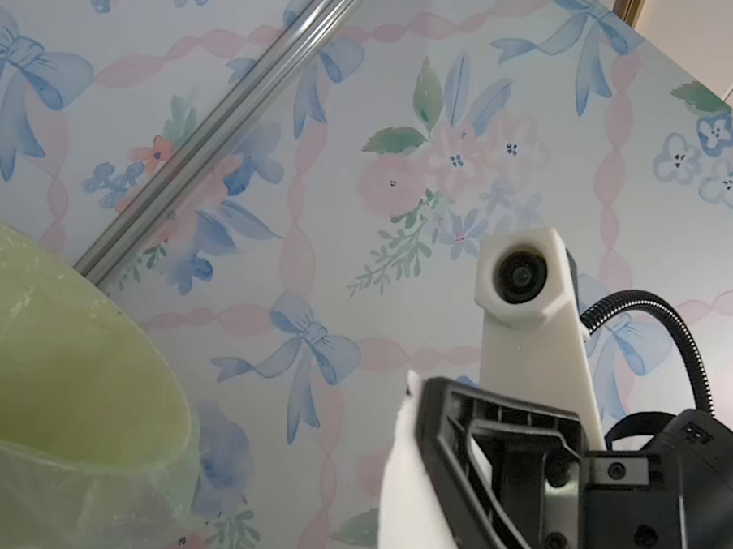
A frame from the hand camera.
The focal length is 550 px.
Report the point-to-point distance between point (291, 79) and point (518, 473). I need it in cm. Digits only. 75.6
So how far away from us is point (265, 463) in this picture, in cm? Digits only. 73.6
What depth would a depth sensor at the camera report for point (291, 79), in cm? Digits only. 82.7
